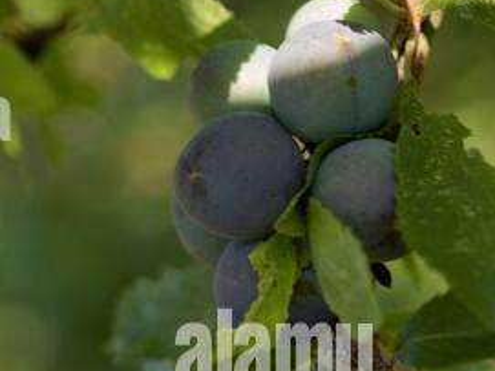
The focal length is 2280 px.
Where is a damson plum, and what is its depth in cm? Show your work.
Position in the image: (240, 174)
Endpoints: (194, 220), (285, 130)
Apparent size = sqrt((285 - 194)^2 + (220 - 130)^2) = 128 px
True size: about 2.7 cm
Depth = focal length * true size / apparent size = 2280 * 2.7 / 128 = 48.1 cm
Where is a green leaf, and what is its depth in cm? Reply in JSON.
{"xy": [459, 212], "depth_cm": 44.9}
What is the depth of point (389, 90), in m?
0.487
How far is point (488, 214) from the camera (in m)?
0.447
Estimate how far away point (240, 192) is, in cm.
47.5
